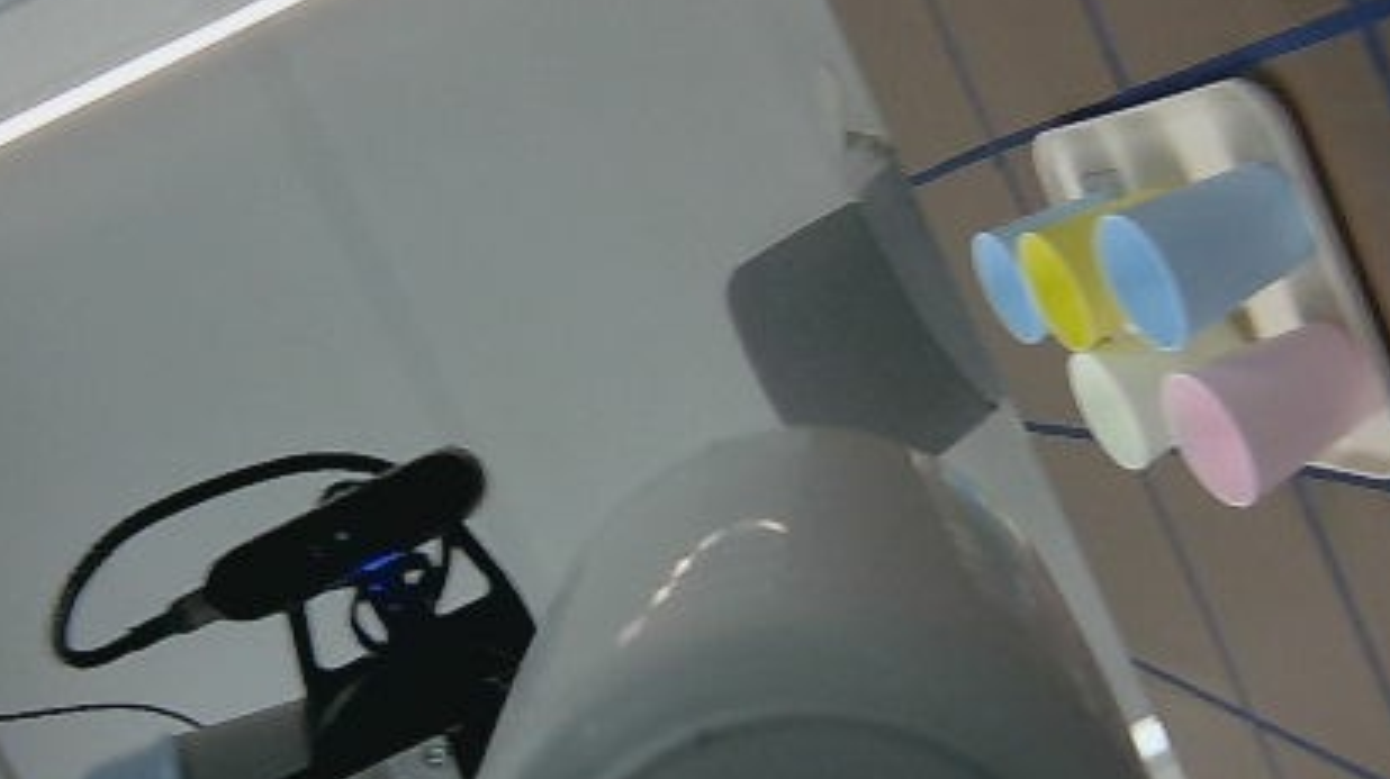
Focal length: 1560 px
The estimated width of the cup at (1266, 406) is 0.065 meters.
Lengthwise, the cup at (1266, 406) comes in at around 0.098 meters.
